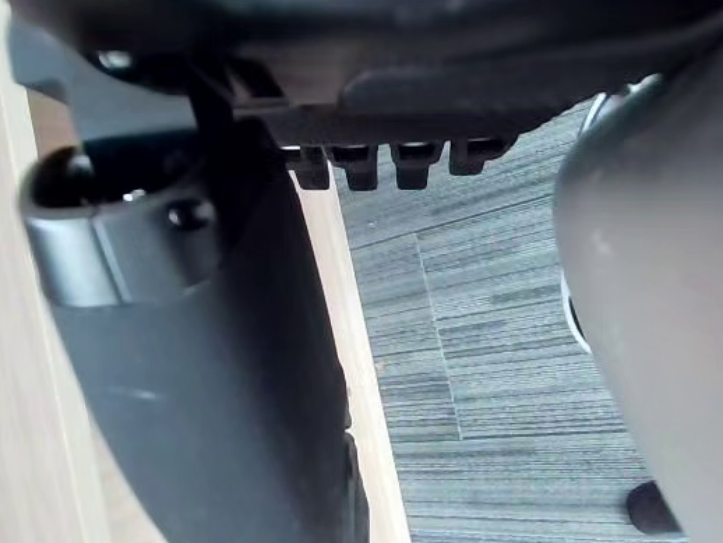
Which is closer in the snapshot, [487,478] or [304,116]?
[304,116]

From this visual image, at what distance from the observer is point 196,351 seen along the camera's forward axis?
54 mm

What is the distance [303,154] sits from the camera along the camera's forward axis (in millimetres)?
98

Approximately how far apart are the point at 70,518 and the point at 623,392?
345mm

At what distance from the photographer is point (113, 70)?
0.158ft

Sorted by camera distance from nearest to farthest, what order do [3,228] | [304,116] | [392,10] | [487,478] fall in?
[392,10] → [304,116] → [3,228] → [487,478]

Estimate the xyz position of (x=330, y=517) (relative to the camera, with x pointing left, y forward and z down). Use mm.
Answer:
(6, 75, 43)

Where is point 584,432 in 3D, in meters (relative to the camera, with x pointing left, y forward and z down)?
(-0.297, 0.570, 0.213)

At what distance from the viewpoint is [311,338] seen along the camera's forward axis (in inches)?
2.61

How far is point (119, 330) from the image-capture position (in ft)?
0.172

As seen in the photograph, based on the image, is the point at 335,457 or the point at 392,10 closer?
the point at 392,10

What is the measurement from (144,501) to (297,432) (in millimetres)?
26

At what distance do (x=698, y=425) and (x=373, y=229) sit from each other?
0.607m

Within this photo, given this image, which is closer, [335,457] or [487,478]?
[335,457]

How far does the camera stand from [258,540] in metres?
0.071

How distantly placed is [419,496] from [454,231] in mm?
418

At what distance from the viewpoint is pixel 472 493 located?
2.100 ft

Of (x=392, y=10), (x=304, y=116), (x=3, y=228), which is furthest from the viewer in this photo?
(x=3, y=228)

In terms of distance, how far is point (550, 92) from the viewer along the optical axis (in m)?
0.059

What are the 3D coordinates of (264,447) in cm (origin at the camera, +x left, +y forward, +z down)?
(1.4, 6.2, 2.5)

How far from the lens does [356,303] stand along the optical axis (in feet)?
2.249

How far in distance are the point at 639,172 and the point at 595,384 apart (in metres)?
0.581
